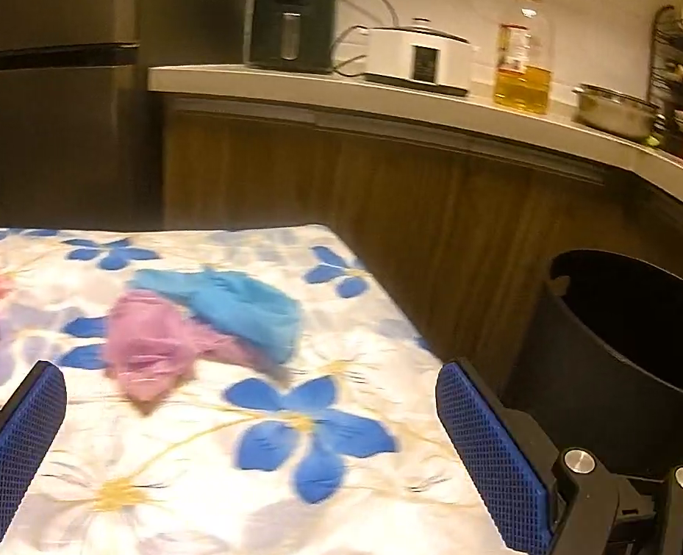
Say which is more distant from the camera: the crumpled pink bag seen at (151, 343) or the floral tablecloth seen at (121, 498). the crumpled pink bag
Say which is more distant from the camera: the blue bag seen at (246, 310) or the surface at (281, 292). the surface at (281, 292)
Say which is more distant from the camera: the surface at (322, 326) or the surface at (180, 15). the surface at (180, 15)
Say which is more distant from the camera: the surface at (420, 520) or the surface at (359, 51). the surface at (359, 51)
